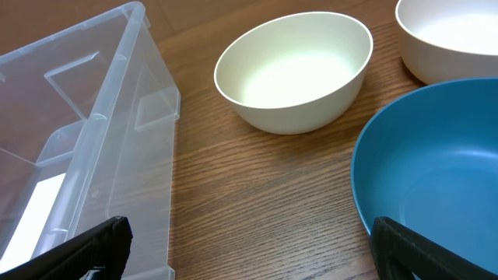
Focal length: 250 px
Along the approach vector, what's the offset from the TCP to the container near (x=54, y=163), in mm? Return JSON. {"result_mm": 256}
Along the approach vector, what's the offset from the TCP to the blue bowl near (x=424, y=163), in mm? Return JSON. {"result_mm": 114}
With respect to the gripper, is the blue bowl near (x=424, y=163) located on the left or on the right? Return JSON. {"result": "right"}
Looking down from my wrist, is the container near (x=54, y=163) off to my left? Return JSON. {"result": true}
